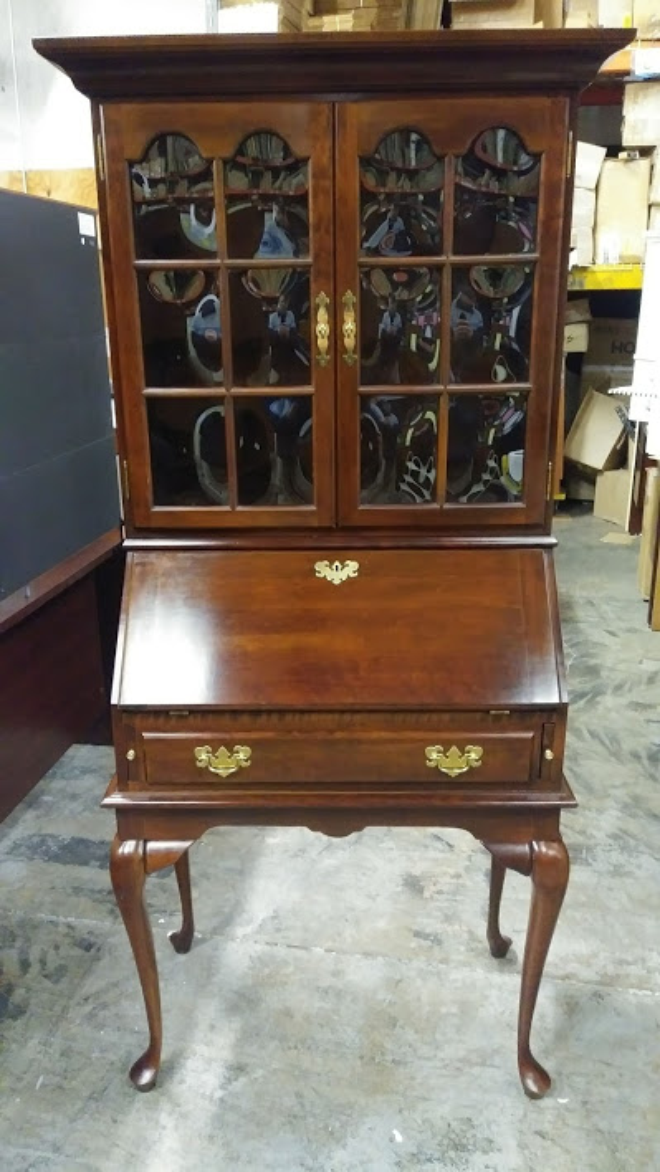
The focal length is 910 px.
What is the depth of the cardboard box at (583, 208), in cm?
445.7
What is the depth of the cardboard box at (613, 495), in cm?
495.7
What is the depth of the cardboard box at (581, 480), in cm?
536.3
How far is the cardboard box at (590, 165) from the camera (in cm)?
442.2
